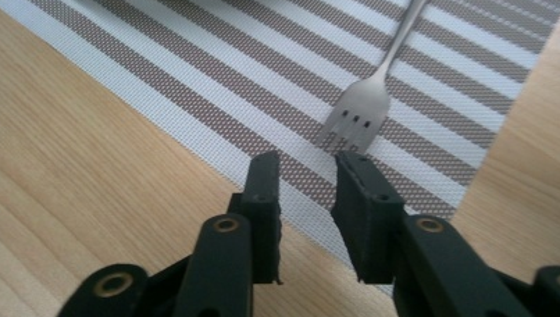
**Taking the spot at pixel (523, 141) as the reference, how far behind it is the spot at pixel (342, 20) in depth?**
28 millimetres.

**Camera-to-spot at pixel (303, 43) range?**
167 millimetres.

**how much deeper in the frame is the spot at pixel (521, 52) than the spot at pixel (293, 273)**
34 millimetres.

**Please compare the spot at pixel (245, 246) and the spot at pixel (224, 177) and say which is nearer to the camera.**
The spot at pixel (245, 246).

